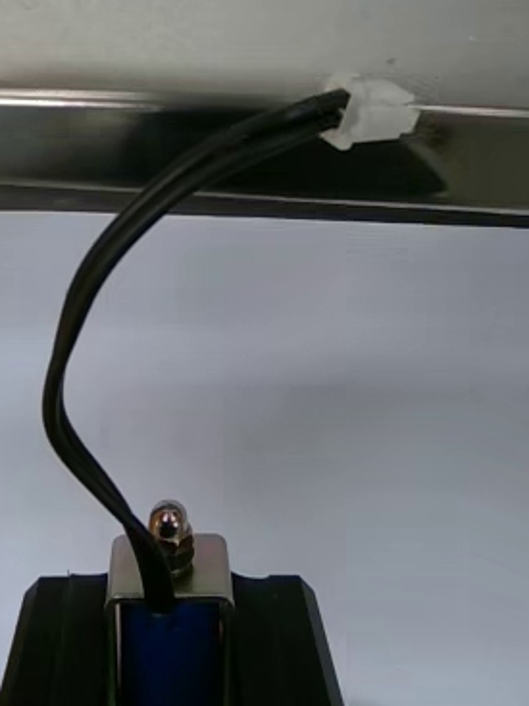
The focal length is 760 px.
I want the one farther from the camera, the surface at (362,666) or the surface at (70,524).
The surface at (362,666)
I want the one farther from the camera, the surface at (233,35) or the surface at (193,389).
The surface at (193,389)
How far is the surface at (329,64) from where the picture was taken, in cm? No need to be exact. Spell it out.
Eleven centimetres
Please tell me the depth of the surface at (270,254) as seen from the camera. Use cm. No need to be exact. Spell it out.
Twelve centimetres
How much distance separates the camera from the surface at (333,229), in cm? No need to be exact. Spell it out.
Twelve centimetres
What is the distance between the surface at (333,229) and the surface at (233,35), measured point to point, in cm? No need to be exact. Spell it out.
Three centimetres
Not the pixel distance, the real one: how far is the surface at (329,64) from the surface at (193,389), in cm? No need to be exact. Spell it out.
Six centimetres
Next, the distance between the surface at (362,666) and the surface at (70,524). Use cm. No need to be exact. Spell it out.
Seven centimetres
